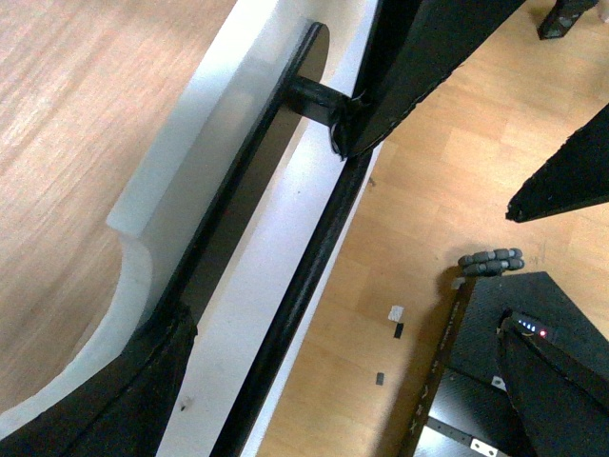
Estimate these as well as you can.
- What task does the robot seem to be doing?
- It seems to be using its gripper to open or close a white piece of furniture, such as a drawer.
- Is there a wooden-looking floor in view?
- Yes, a light brown wooden-looking floor is in view.
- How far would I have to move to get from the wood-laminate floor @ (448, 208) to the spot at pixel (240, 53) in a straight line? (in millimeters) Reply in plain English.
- About 948 mm, straight-line.
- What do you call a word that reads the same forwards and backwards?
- A word that reads the same forwards and backwards is called a palindrome.
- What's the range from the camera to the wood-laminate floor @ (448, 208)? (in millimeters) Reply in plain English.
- Roughly 952 mm from the viewpoint.
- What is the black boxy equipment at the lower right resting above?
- The black boxy equipment is above the light brown wooden-looking floor.
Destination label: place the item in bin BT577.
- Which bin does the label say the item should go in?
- The label says the item should go in bin BT577.
